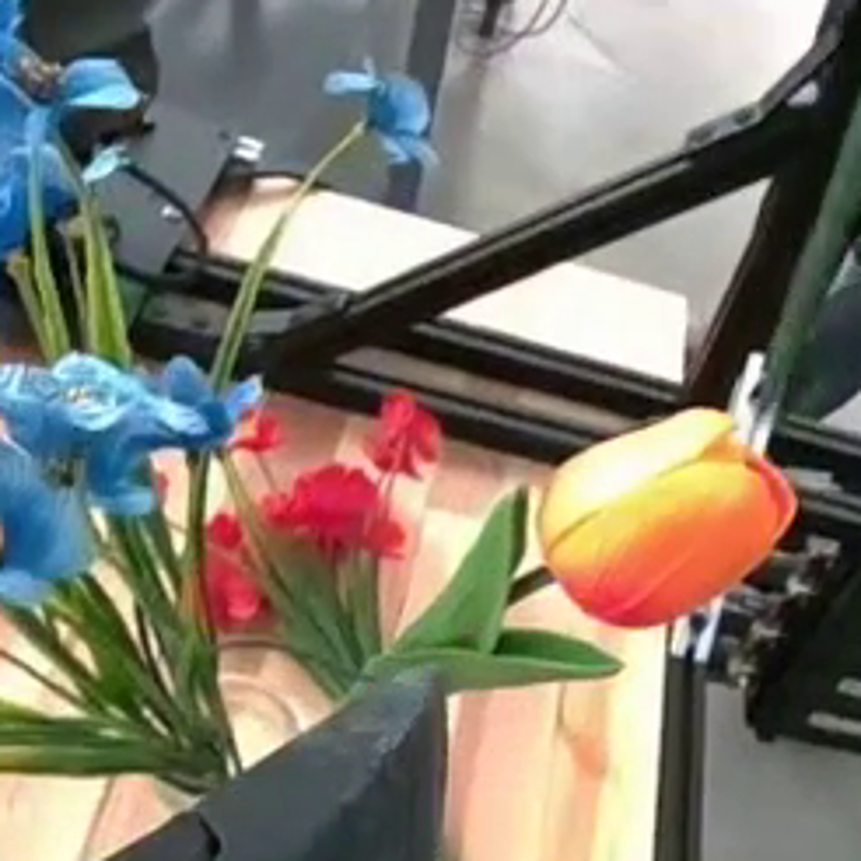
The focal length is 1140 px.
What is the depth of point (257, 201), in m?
0.690
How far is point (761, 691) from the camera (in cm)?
76.3
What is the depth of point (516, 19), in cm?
263.2
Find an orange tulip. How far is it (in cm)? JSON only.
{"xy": [663, 519], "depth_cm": 19.5}
